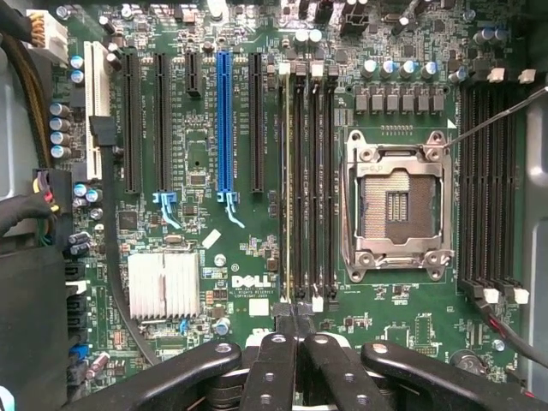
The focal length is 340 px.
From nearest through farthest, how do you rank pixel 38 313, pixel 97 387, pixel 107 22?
pixel 38 313 → pixel 107 22 → pixel 97 387

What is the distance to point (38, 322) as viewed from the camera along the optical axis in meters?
0.180

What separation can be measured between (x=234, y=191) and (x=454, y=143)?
0.153 meters

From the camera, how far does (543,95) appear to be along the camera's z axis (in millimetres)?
223

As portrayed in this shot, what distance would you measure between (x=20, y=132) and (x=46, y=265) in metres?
0.085

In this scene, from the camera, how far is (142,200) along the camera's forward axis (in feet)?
0.747

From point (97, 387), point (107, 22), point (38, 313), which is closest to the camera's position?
point (38, 313)

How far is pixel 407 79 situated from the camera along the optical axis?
9.02 inches

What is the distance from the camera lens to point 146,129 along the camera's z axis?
0.742ft

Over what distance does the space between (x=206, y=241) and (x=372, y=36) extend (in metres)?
0.180

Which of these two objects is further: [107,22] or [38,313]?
[107,22]

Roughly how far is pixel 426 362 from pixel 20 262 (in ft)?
0.613

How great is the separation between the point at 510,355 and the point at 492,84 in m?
0.191

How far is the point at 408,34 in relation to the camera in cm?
22.8

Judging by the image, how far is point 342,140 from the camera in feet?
0.749

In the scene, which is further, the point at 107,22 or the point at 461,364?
the point at 461,364

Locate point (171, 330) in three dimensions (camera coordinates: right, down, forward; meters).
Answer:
(-0.070, 0.084, 0.231)

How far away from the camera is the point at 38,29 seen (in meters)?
0.197

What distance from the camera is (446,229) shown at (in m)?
0.232

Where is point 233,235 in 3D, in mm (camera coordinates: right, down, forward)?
(-27, 18, 231)

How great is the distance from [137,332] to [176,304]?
33 mm

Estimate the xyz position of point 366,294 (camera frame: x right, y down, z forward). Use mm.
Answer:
(65, 59, 234)

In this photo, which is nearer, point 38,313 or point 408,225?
point 38,313
